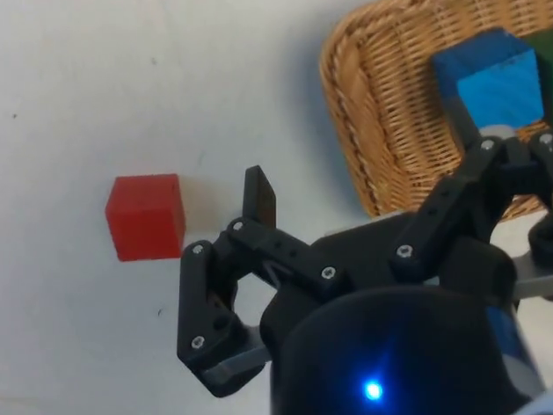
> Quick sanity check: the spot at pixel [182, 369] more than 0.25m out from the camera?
Yep
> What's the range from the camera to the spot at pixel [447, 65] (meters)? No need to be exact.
0.35m
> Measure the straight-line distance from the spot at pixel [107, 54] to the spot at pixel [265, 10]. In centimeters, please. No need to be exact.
11cm
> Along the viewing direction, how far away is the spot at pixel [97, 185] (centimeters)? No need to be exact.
44cm
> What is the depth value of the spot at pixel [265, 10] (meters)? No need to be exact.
0.37m
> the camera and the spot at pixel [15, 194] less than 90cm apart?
Yep
